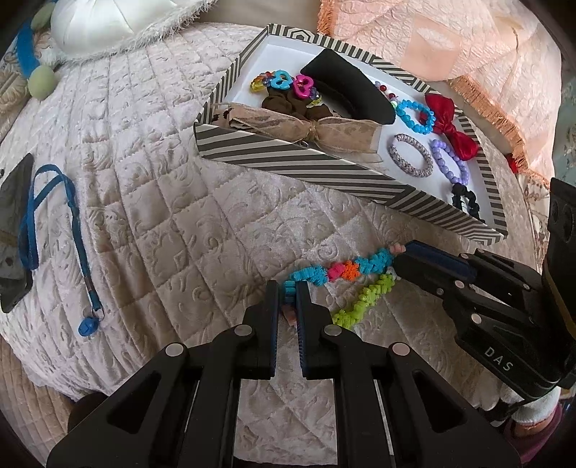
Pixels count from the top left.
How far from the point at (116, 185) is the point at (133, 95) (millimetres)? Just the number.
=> 118
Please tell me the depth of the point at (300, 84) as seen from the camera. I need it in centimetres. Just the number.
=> 15.2
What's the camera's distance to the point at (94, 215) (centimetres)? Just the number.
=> 10.7
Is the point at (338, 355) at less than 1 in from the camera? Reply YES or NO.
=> NO
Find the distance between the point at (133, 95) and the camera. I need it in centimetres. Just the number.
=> 15.5
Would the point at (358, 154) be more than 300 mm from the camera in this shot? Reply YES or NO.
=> NO
